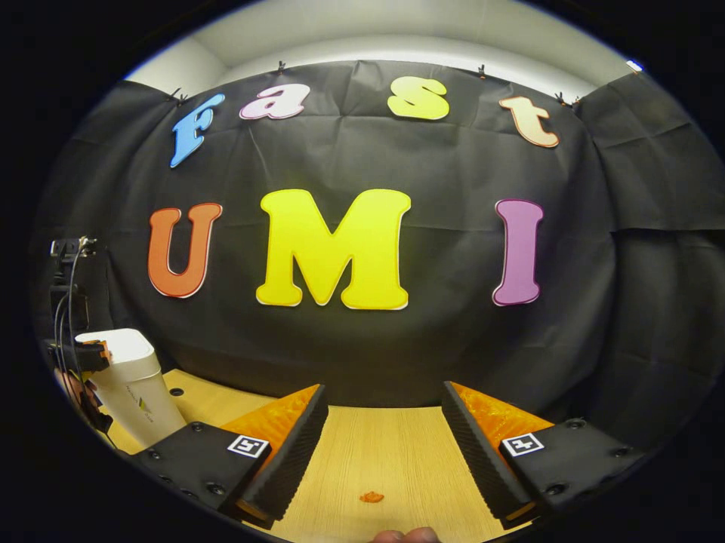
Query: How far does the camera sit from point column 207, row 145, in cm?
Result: 54.1
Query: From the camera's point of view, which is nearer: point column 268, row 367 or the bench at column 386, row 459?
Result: bench at column 386, row 459
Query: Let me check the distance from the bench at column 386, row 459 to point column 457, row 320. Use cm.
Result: 41.8
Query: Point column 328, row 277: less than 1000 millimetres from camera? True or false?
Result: True.
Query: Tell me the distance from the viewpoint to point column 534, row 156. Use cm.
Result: 56.2
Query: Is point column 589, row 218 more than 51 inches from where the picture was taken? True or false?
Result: False.
